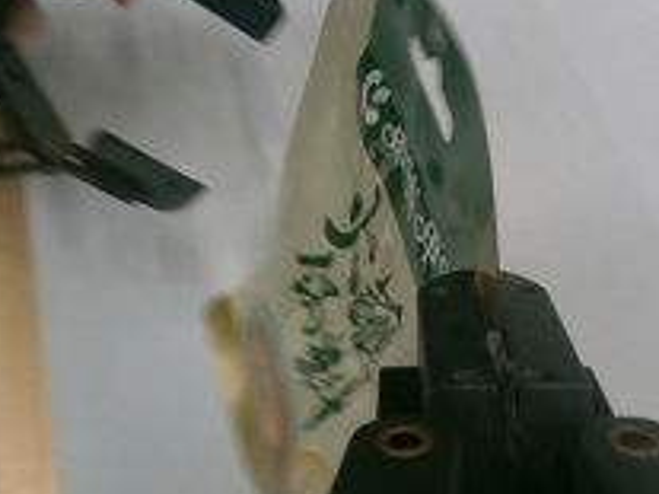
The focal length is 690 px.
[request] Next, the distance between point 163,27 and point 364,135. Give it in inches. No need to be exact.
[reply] 9 inches.
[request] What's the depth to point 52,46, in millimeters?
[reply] 343 millimeters.
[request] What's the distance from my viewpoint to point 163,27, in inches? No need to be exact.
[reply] 13 inches.
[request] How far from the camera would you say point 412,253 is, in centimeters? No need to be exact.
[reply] 14 centimeters.
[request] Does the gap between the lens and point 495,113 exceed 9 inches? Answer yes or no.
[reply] Yes.
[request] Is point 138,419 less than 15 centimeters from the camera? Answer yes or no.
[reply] No.
